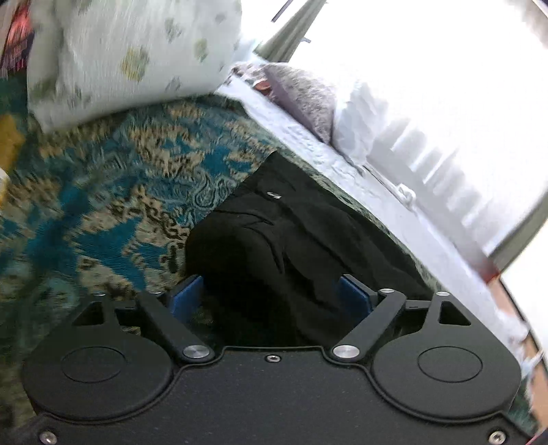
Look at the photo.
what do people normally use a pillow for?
resting their head on
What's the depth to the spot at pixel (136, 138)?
236 millimeters
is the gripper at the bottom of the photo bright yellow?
no, it's black
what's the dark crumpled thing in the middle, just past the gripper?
it's a piece of black fabric, maybe a garment, bunched up on a patterned cover.
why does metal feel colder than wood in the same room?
metal conducts heat away from your skin faster than wood does.
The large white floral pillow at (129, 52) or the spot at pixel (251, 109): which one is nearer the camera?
The large white floral pillow at (129, 52)
